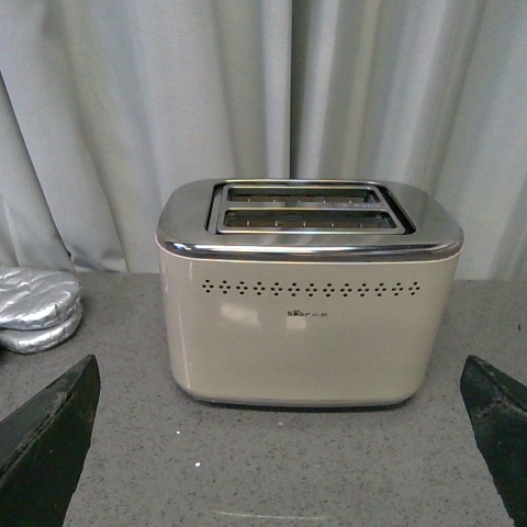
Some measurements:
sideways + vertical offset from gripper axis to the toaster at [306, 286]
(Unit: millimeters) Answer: 45 mm to the right and 106 mm down
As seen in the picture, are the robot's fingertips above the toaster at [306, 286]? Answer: no
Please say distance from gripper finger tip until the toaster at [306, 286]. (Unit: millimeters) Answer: 234 mm
